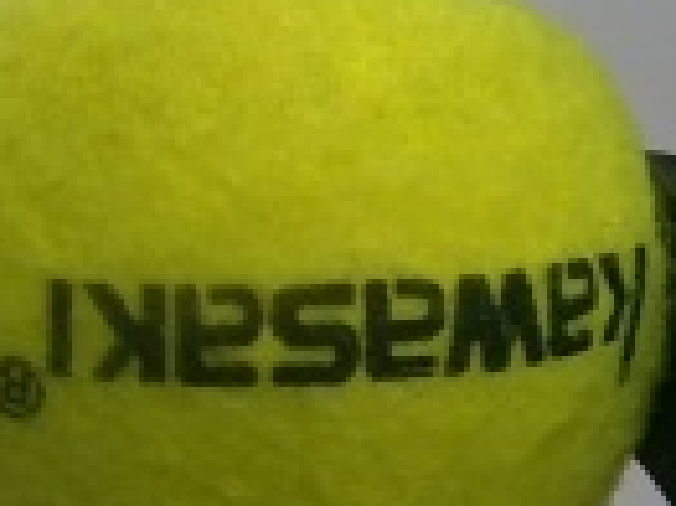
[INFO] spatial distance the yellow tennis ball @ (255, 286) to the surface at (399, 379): 1 centimeter.
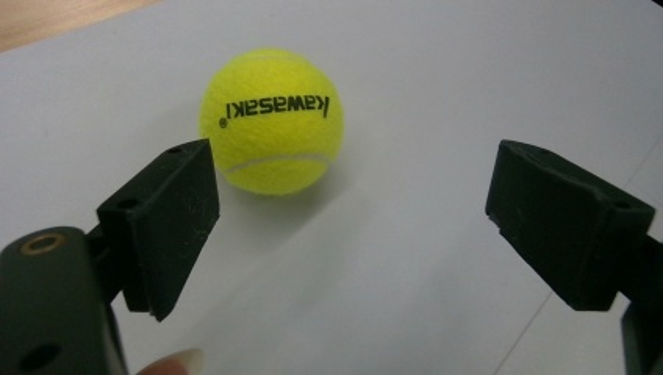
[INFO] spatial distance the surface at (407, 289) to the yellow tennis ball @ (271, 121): 10 centimeters.
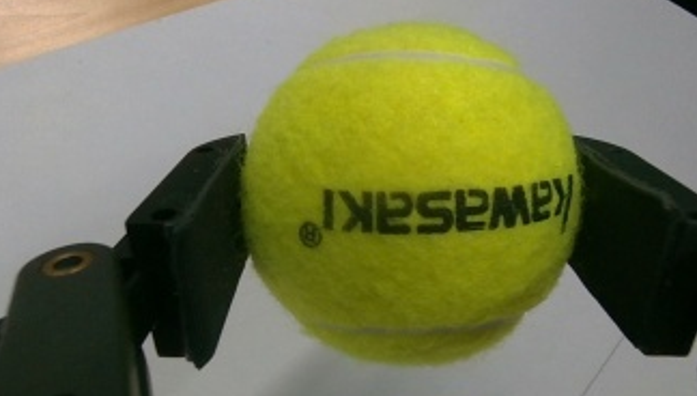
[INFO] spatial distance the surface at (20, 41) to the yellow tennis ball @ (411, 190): 32 centimeters.
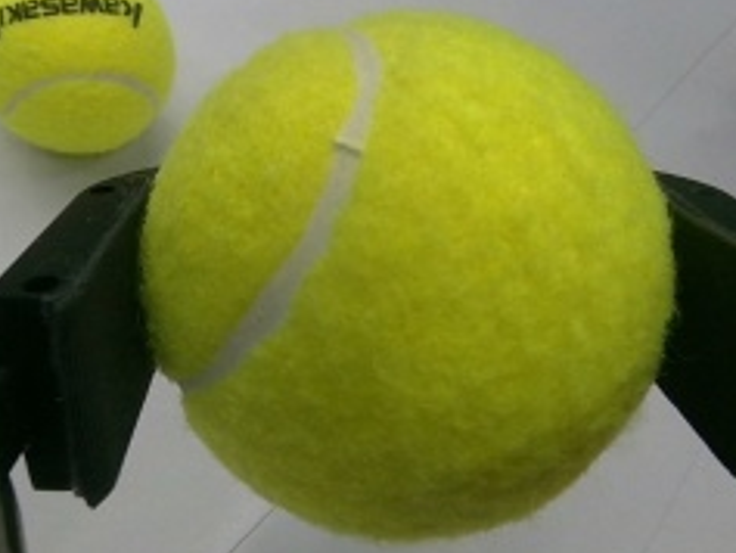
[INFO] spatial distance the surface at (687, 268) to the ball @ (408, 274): 5 centimeters.
